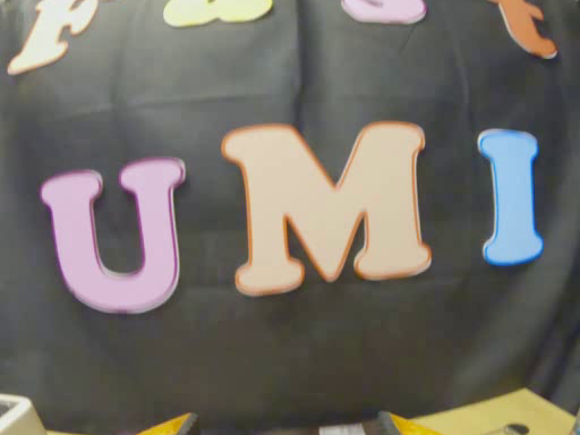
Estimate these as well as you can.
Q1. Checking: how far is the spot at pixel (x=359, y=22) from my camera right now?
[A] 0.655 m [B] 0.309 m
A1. [A]

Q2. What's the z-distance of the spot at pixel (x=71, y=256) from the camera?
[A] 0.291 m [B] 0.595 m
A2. [B]

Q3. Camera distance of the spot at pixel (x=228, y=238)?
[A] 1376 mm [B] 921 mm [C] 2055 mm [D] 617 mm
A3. [D]

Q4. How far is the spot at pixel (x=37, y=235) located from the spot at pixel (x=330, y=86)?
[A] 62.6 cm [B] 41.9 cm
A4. [A]

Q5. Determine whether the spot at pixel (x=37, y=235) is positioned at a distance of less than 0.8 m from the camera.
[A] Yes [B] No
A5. [A]

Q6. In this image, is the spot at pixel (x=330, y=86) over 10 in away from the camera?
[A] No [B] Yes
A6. [B]

